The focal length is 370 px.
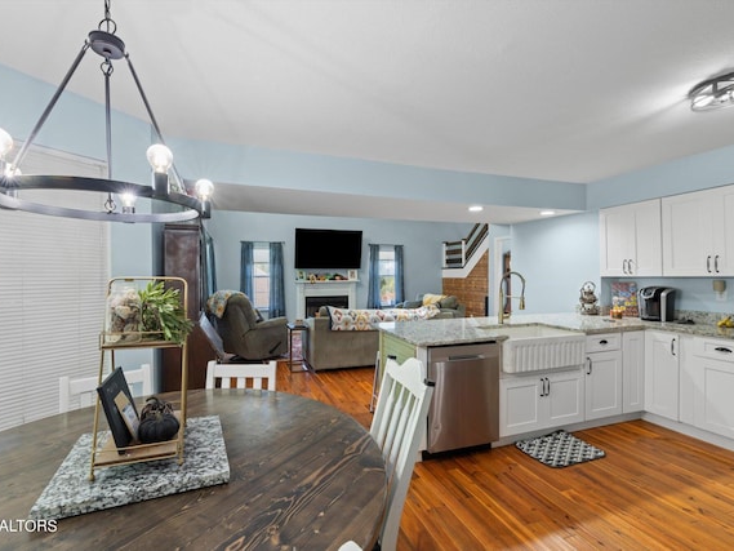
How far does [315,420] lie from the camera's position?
148 cm

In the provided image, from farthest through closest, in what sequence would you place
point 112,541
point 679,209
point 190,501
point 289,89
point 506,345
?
point 679,209 > point 506,345 > point 289,89 > point 190,501 > point 112,541

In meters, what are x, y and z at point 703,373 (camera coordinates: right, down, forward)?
(2.60, 0.76, 2.95)

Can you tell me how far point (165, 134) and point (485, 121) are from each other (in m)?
2.31

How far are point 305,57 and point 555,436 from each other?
10.7 ft

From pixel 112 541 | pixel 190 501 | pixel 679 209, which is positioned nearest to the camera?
pixel 112 541

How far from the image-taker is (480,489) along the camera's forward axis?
2.33 m

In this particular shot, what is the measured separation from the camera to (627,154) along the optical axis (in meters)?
3.25

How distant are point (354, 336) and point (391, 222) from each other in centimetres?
485

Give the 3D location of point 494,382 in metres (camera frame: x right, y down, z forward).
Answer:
(0.94, 0.80, 2.77)

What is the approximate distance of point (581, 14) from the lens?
150 centimetres

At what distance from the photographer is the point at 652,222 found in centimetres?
363

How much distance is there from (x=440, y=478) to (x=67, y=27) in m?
3.14

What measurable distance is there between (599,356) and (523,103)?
2.22 m

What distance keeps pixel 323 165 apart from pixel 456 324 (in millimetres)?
1853

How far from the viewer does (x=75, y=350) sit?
2203mm

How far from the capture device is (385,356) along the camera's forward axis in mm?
3208

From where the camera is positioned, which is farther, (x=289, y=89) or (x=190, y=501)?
(x=289, y=89)

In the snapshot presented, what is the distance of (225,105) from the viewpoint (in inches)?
87.3

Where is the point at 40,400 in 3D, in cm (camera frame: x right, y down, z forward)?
(-189, 72, 204)

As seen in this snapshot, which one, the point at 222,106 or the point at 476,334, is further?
the point at 476,334

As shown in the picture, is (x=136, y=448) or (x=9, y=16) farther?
(x=9, y=16)

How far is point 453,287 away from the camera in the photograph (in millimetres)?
9335
